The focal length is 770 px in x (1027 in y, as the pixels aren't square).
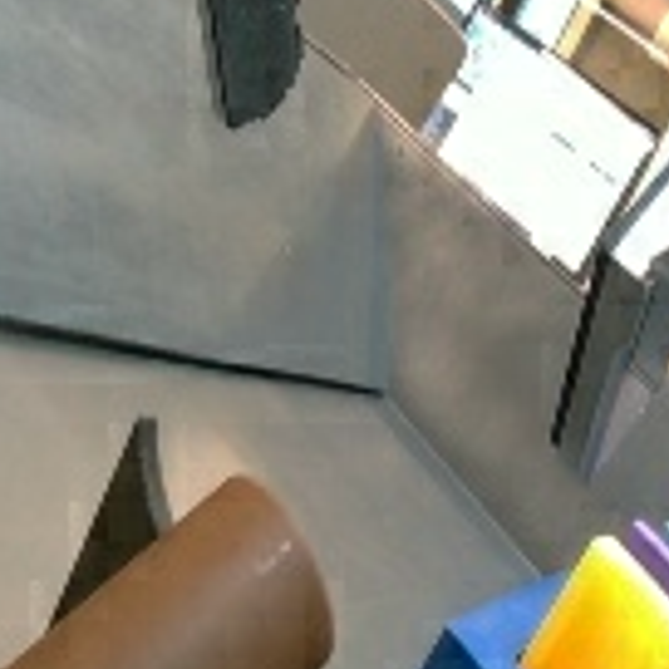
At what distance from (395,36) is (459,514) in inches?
37.42

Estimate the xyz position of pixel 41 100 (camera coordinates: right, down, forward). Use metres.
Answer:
(-0.145, -0.087, 0.391)

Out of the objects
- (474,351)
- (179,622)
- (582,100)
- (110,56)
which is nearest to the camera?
(179,622)

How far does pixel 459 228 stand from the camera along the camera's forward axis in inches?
25.57

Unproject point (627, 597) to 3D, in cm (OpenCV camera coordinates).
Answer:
(11.7, 7.9, 29.7)

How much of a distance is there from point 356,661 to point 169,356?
18.1cm

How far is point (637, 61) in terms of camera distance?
3.55m

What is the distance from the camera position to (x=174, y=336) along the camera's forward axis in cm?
44.3

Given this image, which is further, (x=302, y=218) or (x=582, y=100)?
(x=582, y=100)

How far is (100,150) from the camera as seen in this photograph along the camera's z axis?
418 mm

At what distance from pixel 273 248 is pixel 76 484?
0.25 metres

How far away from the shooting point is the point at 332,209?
23.98 inches

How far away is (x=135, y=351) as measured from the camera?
42.7 centimetres

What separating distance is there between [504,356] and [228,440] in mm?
272

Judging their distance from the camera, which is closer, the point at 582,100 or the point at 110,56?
the point at 110,56

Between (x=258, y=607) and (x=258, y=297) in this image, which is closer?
(x=258, y=607)

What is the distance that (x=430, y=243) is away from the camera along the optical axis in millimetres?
658

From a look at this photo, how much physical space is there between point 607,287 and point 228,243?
1.332 feet

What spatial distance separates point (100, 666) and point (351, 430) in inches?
15.90

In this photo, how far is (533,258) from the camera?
2.025 feet

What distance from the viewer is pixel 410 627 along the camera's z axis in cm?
39.1

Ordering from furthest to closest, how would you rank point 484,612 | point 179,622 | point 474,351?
point 474,351, point 484,612, point 179,622

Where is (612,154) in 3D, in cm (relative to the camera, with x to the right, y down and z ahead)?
(84.5, -40.8, 230.9)
